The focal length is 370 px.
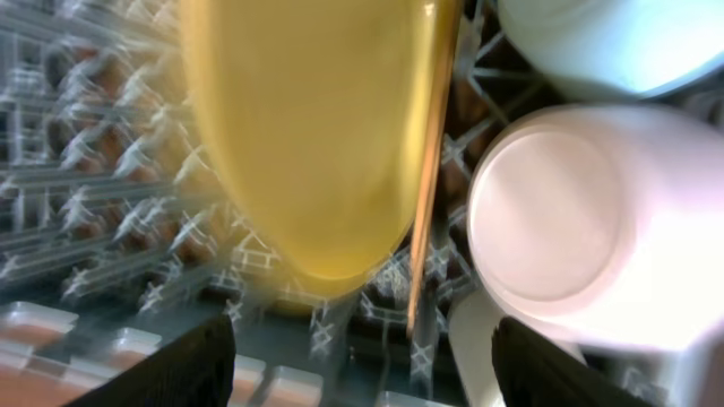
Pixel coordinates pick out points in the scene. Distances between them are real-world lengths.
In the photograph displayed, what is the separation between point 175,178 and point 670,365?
1.082ft

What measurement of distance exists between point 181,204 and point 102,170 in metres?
0.08

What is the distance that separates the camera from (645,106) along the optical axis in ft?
0.51

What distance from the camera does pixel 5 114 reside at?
12.19 inches

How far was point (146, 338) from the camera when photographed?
0.861ft

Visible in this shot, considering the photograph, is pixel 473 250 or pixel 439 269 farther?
pixel 439 269

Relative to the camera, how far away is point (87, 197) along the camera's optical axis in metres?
0.32

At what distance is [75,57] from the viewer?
296mm

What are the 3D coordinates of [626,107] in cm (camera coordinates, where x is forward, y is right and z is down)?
(15.6, 11.2, -4.1)

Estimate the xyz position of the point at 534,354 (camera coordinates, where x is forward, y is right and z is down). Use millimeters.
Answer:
(74, 34, 30)

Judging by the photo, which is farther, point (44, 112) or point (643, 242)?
point (44, 112)

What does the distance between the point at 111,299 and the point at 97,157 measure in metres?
0.12

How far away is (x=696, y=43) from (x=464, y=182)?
0.446ft

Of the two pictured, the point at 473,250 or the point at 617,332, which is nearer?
the point at 617,332

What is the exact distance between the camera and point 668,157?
133 millimetres

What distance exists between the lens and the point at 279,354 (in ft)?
0.85

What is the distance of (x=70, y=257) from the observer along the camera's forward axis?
31.1 centimetres
